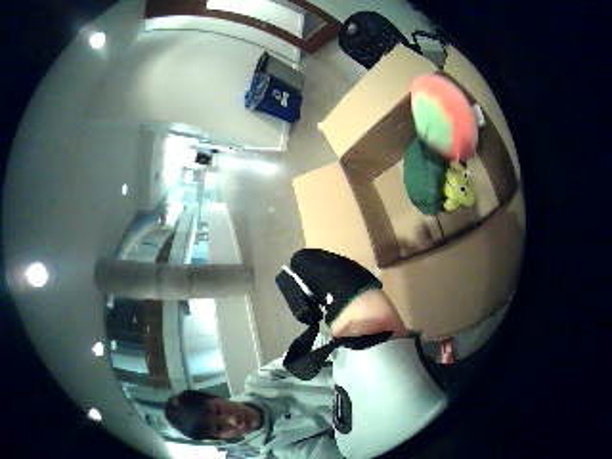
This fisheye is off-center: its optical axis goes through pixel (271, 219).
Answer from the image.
distance from camera to the spot at 306,136? Answer: I'd say 5.6 ft.
What depth does the camera see the spot at 274,243 at? Answer: It's about 7.3 ft away.
Say how far the spot at 278,207 is from the spot at 182,278. Answer: I get 6.6 ft.
At what distance from the camera does the spot at 190,295 appear? Answer: Somewhere near 7.2 ft.
Which is at less depth: the spot at 312,131 or the spot at 278,207? Answer: Pretty sure it's the spot at 312,131.
Say the depth of the spot at 182,278. Answer: Roughly 7.2 ft from the viewpoint.
Say the depth of the spot at 161,272. Answer: Approximately 6.8 ft.
